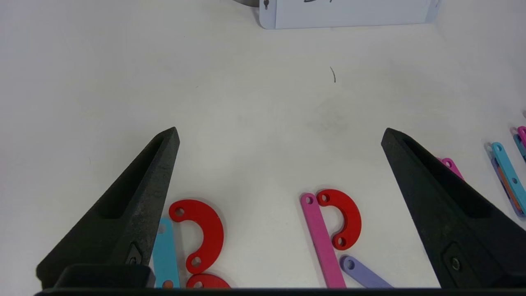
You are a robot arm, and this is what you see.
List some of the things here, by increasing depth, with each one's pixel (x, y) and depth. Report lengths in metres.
light blue plastic strip: [164, 261]; 0.240 m
red curved plastic piece: [207, 280]; 0.247 m
red curved plastic piece: [209, 221]; 0.265 m
pink plastic strip: [333, 277]; 0.275 m
purple plastic strip: [352, 267]; 0.286 m
red curved plastic piece: [350, 232]; 0.297 m
light blue plastic strip: [499, 152]; 0.389 m
pink plastic strip: [521, 130]; 0.412 m

